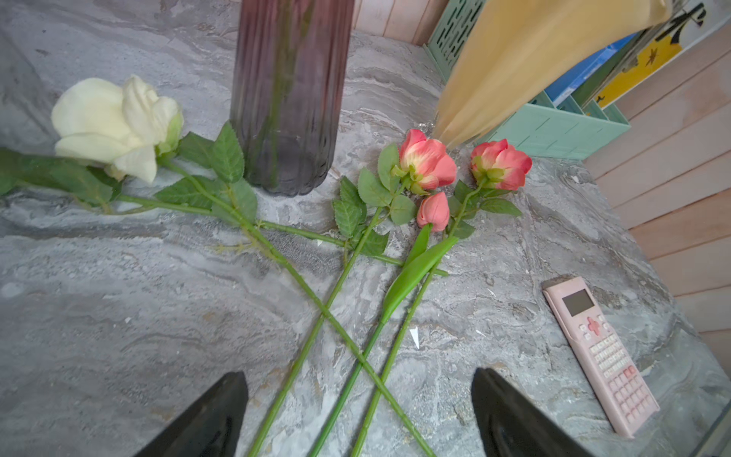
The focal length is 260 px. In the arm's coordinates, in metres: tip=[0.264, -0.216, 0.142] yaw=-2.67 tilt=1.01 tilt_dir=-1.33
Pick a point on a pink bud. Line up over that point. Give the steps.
Pink bud: pixel (435, 206)
Going straight down, the gripper lands at: (303, 382)
Error right in the image ~ 0.127 m
Error up in the image ~ 0.162 m
Image right, in the arm's axes = (cos(yaw), sin(yaw)) = (cos(-2.67), sin(-2.67)) = (-0.891, -0.454)
Image up, in the arm's axes = (-sin(yaw), cos(yaw)) = (0.454, -0.891)
Move = error right * image right + error up * image up = 0.127 * (-0.891, -0.454) + 0.162 * (0.454, -0.891) = (-0.040, -0.202) m
New position = tip + move = (0.264, -0.216) + (-0.040, -0.202) = (0.224, -0.418) m
Distance to move = sqrt((-0.040)**2 + (-0.202)**2) = 0.206 m
Already lined up (within 0.02 m)? 0.206 >= 0.02, so no
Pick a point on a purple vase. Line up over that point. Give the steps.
Purple vase: pixel (293, 34)
Going straight down, the gripper lands at: (303, 382)
Error right in the image ~ -0.045 m
Error up in the image ~ 0.171 m
Image right, in the arm's axes = (cos(yaw), sin(yaw)) = (cos(-2.67), sin(-2.67)) = (-0.891, -0.454)
Image up, in the arm's axes = (-sin(yaw), cos(yaw)) = (0.454, -0.891)
Move = error right * image right + error up * image up = -0.045 * (-0.891, -0.454) + 0.171 * (0.454, -0.891) = (0.118, -0.132) m
New position = tip + move = (0.264, -0.216) + (0.118, -0.132) = (0.382, -0.348) m
Distance to move = sqrt(0.118**2 + (-0.132)**2) = 0.177 m
Already lined up (within 0.02 m)? 0.177 >= 0.02, so no
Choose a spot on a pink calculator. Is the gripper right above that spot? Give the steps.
Pink calculator: pixel (628, 402)
Going straight down, the gripper lands at: (303, 382)
Error right in the image ~ 0.372 m
Error up in the image ~ -0.020 m
Image right, in the arm's axes = (cos(yaw), sin(yaw)) = (cos(-2.67), sin(-2.67)) = (-0.891, -0.454)
Image up, in the arm's axes = (-sin(yaw), cos(yaw)) = (0.454, -0.891)
Move = error right * image right + error up * image up = 0.372 * (-0.891, -0.454) + (-0.020) * (0.454, -0.891) = (-0.341, -0.151) m
New position = tip + move = (0.264, -0.216) + (-0.341, -0.151) = (-0.077, -0.367) m
Distance to move = sqrt((-0.341)**2 + (-0.151)**2) = 0.373 m
Lined up (within 0.02 m)? 0.373 >= 0.02, so no
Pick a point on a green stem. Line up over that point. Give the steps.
Green stem: pixel (382, 322)
Going straight down, the gripper lands at: (303, 382)
Error right in the image ~ 0.068 m
Error up in the image ~ 0.045 m
Image right, in the arm's axes = (cos(yaw), sin(yaw)) = (cos(-2.67), sin(-2.67)) = (-0.891, -0.454)
Image up, in the arm's axes = (-sin(yaw), cos(yaw)) = (0.454, -0.891)
Move = error right * image right + error up * image up = 0.068 * (-0.891, -0.454) + 0.045 * (0.454, -0.891) = (-0.040, -0.071) m
New position = tip + move = (0.264, -0.216) + (-0.040, -0.071) = (0.224, -0.287) m
Distance to move = sqrt((-0.040)**2 + (-0.071)**2) = 0.081 m
Already lined up (within 0.02 m)? 0.081 >= 0.02, so no
